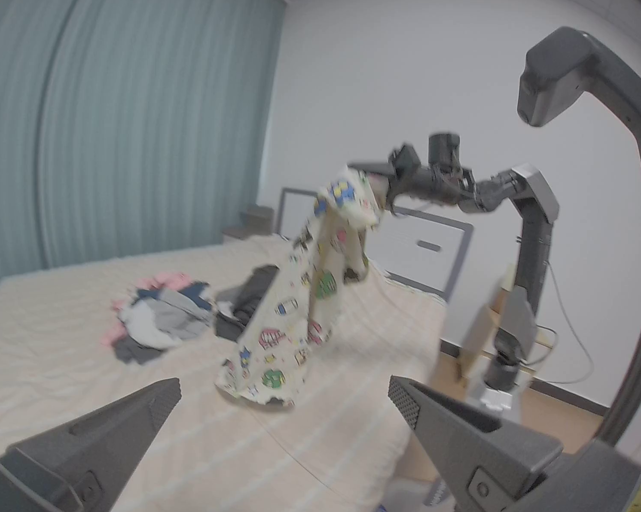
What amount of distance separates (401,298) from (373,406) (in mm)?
719

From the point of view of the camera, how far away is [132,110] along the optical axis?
2.989 ft

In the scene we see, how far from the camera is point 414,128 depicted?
1.308m

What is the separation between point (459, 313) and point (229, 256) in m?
1.493

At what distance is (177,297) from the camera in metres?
0.567

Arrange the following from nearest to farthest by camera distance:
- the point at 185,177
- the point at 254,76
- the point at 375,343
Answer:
the point at 375,343 → the point at 185,177 → the point at 254,76

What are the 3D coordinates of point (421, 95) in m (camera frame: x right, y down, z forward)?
(0.689, -1.043, 1.237)

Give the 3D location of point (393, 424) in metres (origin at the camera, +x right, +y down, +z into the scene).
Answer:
(0.183, 0.383, 0.428)

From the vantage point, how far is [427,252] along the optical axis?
1324 mm

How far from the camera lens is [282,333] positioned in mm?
357

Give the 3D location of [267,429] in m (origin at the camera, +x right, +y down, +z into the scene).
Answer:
(-0.094, 0.346, 0.357)

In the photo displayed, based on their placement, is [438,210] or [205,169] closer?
[438,210]

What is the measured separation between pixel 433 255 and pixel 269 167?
1.563 m

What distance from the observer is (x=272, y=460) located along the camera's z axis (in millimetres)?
298

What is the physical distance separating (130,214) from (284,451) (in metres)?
1.541

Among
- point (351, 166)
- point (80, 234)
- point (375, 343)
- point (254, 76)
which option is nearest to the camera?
point (351, 166)

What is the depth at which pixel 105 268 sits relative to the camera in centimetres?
77.9

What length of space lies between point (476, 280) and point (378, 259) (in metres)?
0.632

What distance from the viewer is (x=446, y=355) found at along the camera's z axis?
137.9cm

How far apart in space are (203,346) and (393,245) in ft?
4.096

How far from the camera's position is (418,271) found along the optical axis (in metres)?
1.366

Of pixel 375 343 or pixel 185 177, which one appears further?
pixel 185 177

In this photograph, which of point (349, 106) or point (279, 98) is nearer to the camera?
point (349, 106)
